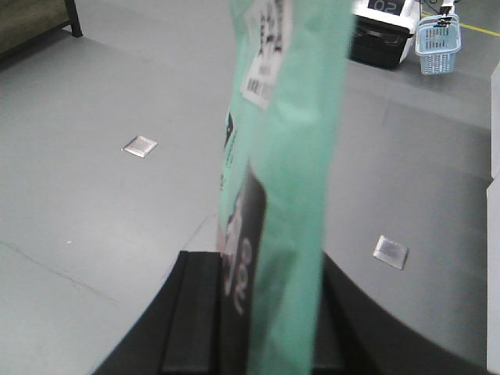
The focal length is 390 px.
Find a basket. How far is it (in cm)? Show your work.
Position in the image: (438, 43)
Edge pixels: (436, 16), (440, 73)
Size in pixels = √((440 - 436)² + (73 - 16)²) = 57 px
Actual size ≈ 31.7 cm
Distance from the camera = focal length · actual size / size in pixels = 390 · 31.7 / 57 = 216.9 cm
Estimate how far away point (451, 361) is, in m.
0.075
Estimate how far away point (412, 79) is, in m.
2.385
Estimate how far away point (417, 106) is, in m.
2.167
